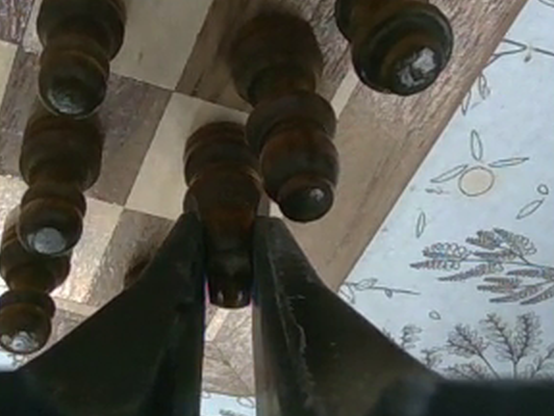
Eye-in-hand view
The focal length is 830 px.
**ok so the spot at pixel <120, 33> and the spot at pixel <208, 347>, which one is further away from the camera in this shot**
spot at pixel <208, 347>

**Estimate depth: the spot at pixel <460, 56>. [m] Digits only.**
0.161

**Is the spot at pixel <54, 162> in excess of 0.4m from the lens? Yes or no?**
No.

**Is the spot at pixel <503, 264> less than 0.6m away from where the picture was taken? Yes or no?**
Yes.

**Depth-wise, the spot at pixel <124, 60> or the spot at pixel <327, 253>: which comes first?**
spot at pixel <124, 60>

